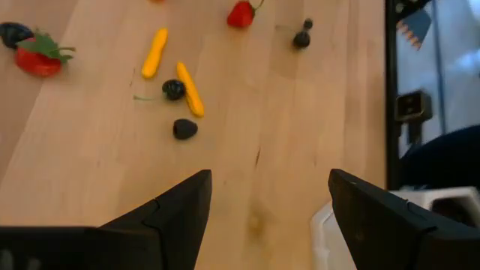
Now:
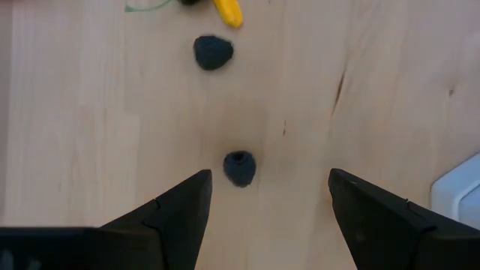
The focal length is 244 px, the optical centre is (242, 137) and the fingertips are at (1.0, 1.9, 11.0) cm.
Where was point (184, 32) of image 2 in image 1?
[167, 117]
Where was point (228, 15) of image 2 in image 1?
[196, 109]
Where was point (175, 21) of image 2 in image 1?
[162, 109]
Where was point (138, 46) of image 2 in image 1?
[135, 122]
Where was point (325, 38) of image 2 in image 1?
[249, 127]
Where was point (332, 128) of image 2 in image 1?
[254, 181]
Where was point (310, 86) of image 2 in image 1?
[241, 154]
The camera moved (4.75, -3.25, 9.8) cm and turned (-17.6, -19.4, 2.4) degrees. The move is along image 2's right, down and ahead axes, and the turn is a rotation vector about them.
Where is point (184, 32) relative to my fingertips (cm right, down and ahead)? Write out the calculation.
Match in image 1: (167, 117)
Lens distortion: small
With the camera's turn undone = (167, 117) rotated by (17.6, 19.4, -2.4) degrees = (248, 41)
Parallax in x = 248 - 184 = 64 px
Pixels from centre = 248 - 242 = 6 px
Depth = (focal length · move right - pixels from centre · move ahead) / parallax = (244 · 4.75 - 6 · 9.8) / 64 = (1159 - 58.8) / 64 = 1100.2 / 64 = 17.2 cm
Right of the camera = (x - centre x) · depth / focal length = (184 - 242) · 17.2 / 244 = -4.1 cm
Down from the camera = (y - centre y) · depth / focal length = (32 - 137) · 17.2 / 244 = -7.4 cm
From the fingertips = (right, down, depth) - fingertips = (-4.1, -7.4, 17.2) - (1.0, 1.9, 11.0) = (-5.1, -9.3, 6.2) cm
Between the fingers? no
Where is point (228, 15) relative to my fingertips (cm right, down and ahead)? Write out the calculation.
Match in image 1: (196, 109)
Lens distortion: small
With the camera's turn undone = (196, 109) rotated by (17.6, 19.4, -2.4) degrees = (277, 28)
Parallax in x = 277 - 228 = 49 px
Pixels from centre = 277 - 242 = 35 px
Depth = (focal length · move right - pixels from centre · move ahead) / parallax = (244 · 4.75 - 35 · 9.8) / 49 = (1159 - 343) / 49 = 816 / 49 = 16.7 cm
Right of the camera = (x - centre x) · depth / focal length = (228 - 242) · 16.7 / 244 = -1.0 cm
Down from the camera = (y - centre y) · depth / focal length = (15 - 137) · 16.7 / 244 = -8.3 cm
From the fingertips = (right, down, depth) - fingertips = (-1.0, -8.3, 16.7) - (1.0, 1.9, 11.0) = (-2.0, -10.2, 5.7) cm
Between the fingers? no
